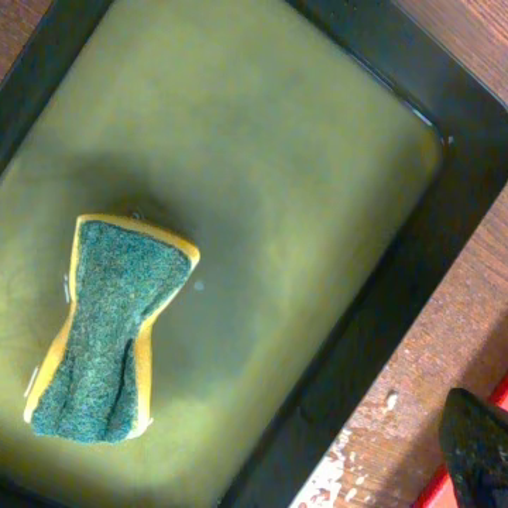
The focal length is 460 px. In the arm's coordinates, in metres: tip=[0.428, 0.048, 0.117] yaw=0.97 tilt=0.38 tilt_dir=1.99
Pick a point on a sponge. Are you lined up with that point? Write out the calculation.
Sponge: at (134, 261)
Where the gripper would land: (167, 304)
Offset right in the image ~ -0.013 m
Offset up in the image ~ 0.019 m
Image right, in the arm's axes = (cos(yaw), sin(yaw)) = (cos(0.97), sin(0.97)) = (0.565, 0.825)
Image up, in the arm's axes = (-sin(yaw), cos(yaw)) = (-0.825, 0.565)
Move = offset right * image right + offset up * image up = -0.013 * (0.565, 0.825) + 0.019 * (-0.825, 0.565) = (-0.023, 0.000) m
Goal = tip + move = (0.428, 0.048) + (-0.023, 0.000) = (0.405, 0.048) m
Length of the move = sqrt((-0.023)**2 + 0.000**2) = 0.023 m
Lined up (within 0.02 m)? 0.023 >= 0.02, so no
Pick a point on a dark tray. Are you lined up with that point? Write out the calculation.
Dark tray: at (369, 27)
Where the gripper would land: (167, 304)
Offset right in the image ~ 0.089 m
Offset up in the image ~ 0.119 m
Image right, in the arm's axes = (cos(yaw), sin(yaw)) = (cos(0.97), sin(0.97)) = (0.565, 0.825)
Image up, in the arm's axes = (-sin(yaw), cos(yaw)) = (-0.825, 0.565)
Move = offset right * image right + offset up * image up = 0.089 * (0.565, 0.825) + 0.119 * (-0.825, 0.565) = (-0.048, 0.141) m
Goal = tip + move = (0.428, 0.048) + (-0.048, 0.141) = (0.380, 0.189) m
Length of the move = sqrt((-0.048)**2 + 0.141**2) = 0.149 m
Lined up (within 0.02 m)? 0.149 >= 0.02, so no
